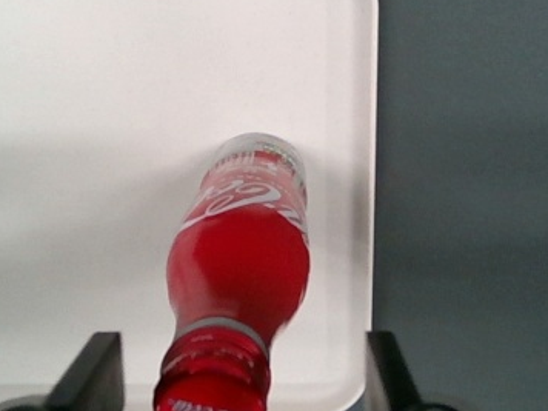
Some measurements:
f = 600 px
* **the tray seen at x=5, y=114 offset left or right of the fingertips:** Left 132mm
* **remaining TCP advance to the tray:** 164mm
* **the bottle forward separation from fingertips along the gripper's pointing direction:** 36mm
